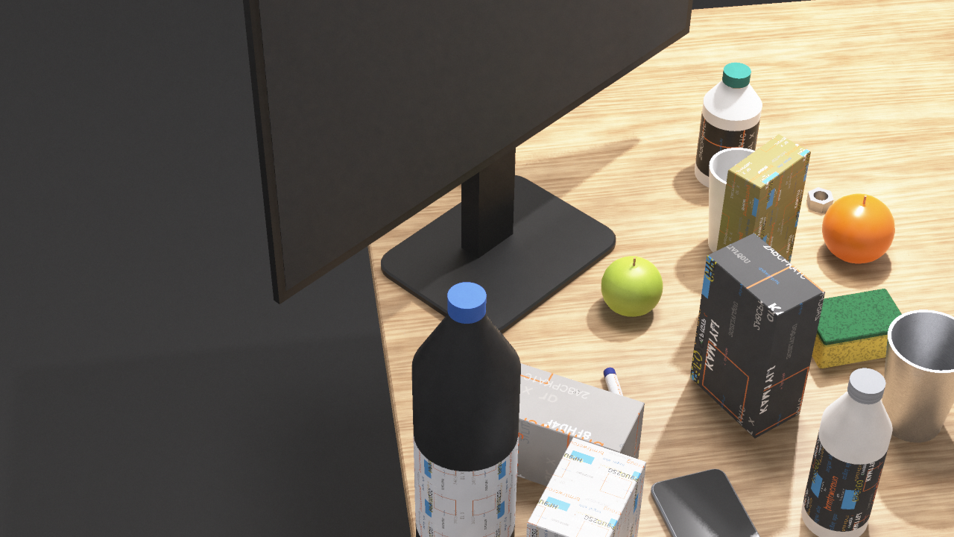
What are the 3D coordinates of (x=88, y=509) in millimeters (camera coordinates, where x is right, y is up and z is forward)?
(-574, -356, 2414)

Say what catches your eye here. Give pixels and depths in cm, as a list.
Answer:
- nut (819, 200): 181.3 cm
- box (755, 334): 149.9 cm

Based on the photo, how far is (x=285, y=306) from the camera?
8.985 ft

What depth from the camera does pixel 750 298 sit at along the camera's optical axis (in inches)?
58.44

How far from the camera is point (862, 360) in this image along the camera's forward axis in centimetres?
164.4

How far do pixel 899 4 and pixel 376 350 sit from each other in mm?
1012

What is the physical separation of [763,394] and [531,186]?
1.391 ft

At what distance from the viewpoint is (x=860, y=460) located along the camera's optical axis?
1.403 metres

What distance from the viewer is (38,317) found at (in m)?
2.713

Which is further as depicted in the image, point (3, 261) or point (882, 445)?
point (3, 261)

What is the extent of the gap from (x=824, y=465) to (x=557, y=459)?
0.783 feet

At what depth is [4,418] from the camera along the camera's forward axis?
8.352ft

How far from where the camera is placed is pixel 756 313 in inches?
58.48

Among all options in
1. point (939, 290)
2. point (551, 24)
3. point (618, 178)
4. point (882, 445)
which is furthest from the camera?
point (618, 178)

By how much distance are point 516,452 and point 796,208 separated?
1.555 feet

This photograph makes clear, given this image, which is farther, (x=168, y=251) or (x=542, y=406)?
(x=168, y=251)

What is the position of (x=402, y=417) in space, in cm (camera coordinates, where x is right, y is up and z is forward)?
(-7.3, -14.4, 158.6)

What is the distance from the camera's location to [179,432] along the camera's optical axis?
252.8 cm
